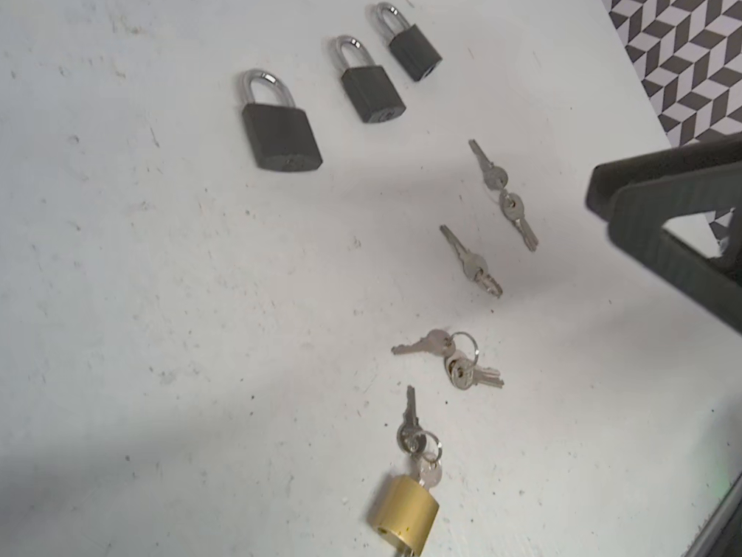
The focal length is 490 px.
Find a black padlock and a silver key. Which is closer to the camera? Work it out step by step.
Black padlock: at (366, 82), depth: about 29.6 cm
Silver key: at (494, 177), depth: about 35.0 cm
Depths: 29.6 < 35.0
Answer: black padlock
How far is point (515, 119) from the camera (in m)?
0.404
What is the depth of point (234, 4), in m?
0.268
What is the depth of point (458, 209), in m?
0.322
